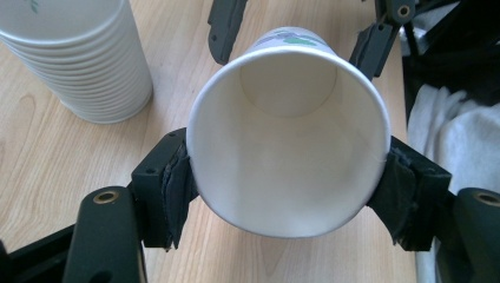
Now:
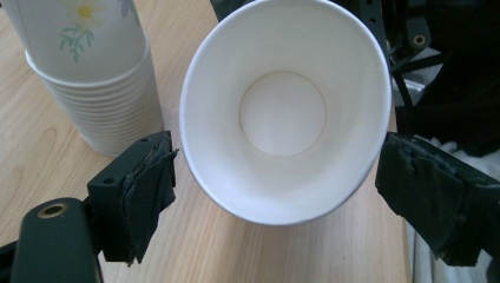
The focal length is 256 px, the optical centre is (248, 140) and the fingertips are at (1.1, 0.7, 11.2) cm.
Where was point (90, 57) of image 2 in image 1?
[52, 8]
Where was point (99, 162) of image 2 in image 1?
[87, 130]
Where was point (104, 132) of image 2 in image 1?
[86, 98]
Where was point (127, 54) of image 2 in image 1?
[100, 2]
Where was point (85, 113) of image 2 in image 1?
[61, 77]
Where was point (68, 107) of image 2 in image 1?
[39, 71]
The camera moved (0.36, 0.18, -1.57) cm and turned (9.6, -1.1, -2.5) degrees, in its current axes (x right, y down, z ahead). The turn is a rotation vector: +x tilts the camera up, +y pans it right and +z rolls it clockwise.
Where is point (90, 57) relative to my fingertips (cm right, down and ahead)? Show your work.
Same point in image 1: (52, 8)
Lens distortion: small
Corrected for the turn = (52, 8) rotated by (-9.6, 1.1, 2.5) degrees = (77, 52)
Shift in x = 77 - 90 = -13 px
Pixels from centre = 77 - 248 = -171 px
Depth = (focal length × move right - pixels from centre × move ahead) / shift = (256 × 0.36 - (-171) × (-1.57)) / (-13) = (92.16 - 268.47) / (-13) = -176.31 / (-13) = 13.6 cm
Right of the camera = (x - centre x) × depth / focal length = (90 - 248) × 13.6 / 256 = -8.4 cm
Down from the camera = (y - centre y) × depth / focal length = (57 - 140) × 13.6 / 256 = -4.4 cm
From the fingertips = (right, down, depth) - fingertips = (-8.4, -4.4, 13.6) - (1.1, 0.7, 11.2) = (-9.5, -5.1, 2.4) cm
Would closing now pinch that exact spot? no
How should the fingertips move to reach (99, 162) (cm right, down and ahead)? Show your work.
Same point in image 1: (87, 130)
Lens distortion: small
Corrected for the turn = (87, 130) rotated by (-9.6, 1.1, 2.5) degrees = (93, 166)
Shift in x = 93 - 99 = -6 px, too small to triangulate
Estimated depth ≈ 22.6 cm
Right of the camera ≈ -13.3 cm
Down from the camera ≈ 1.9 cm
From the fingertips = (right, down, depth) - fingertips = (-13.3, 1.9, 22.6) - (1.1, 0.7, 11.2) = (-14.4, 1.2, 11.4) cm
Would closing now pinch that exact spot? no
